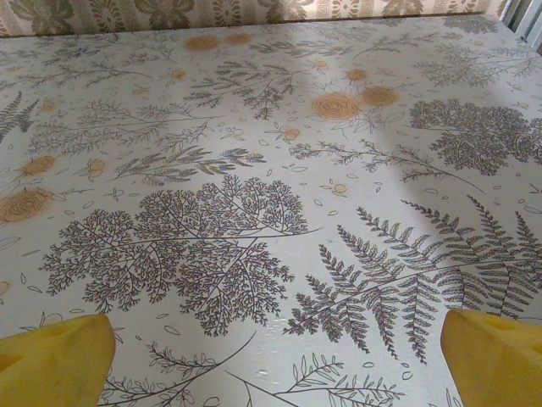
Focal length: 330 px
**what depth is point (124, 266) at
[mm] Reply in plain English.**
The camera sees point (124, 266) at a depth of 187 millimeters.

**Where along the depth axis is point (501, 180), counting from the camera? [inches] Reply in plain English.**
The depth of point (501, 180) is 8.6 inches.

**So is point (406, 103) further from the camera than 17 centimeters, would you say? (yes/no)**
Yes.

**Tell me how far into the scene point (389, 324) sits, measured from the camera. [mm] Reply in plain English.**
Point (389, 324) lies at roughly 161 millimeters from the camera.

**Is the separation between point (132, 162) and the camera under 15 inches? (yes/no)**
Yes.

